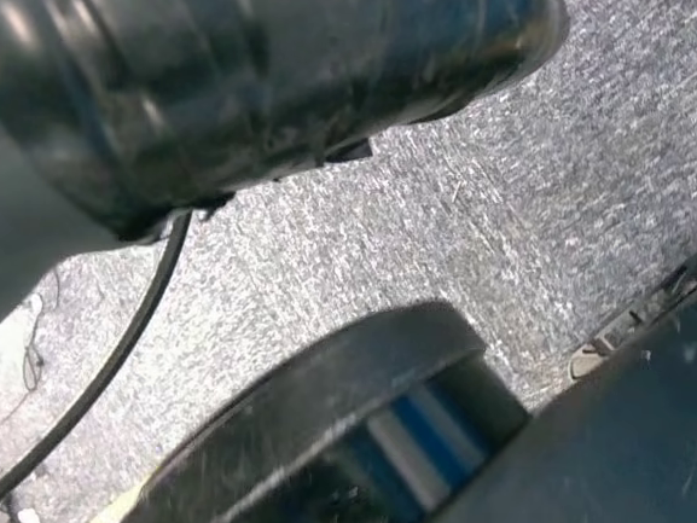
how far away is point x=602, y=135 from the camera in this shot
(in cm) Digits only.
25.5
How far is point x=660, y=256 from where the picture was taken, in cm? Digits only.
24.2
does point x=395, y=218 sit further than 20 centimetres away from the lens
yes
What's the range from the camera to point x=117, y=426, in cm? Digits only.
65.6
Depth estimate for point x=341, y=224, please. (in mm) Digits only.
380
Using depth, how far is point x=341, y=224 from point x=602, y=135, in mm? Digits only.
186
